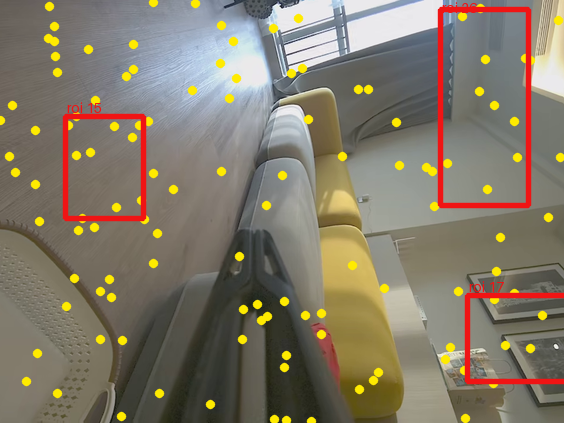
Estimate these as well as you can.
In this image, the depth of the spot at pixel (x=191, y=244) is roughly 38.3 in.
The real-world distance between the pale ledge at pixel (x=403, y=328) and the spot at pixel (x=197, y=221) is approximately 53.9 in.
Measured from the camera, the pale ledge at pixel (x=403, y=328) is 67.6 in away.
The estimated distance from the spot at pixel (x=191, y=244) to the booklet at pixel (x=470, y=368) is 66.0 in.
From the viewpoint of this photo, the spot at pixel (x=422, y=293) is 88.6 in away.
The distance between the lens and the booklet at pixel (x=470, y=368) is 64.6 in.
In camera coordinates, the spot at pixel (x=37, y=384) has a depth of 14.8 in.
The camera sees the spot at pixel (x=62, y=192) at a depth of 20.7 in.
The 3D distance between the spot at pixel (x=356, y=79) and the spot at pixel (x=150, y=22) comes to 116.4 in.
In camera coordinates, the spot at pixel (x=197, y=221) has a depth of 41.1 in.
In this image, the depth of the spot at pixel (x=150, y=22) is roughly 37.0 in.
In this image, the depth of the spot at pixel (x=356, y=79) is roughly 134.7 in.
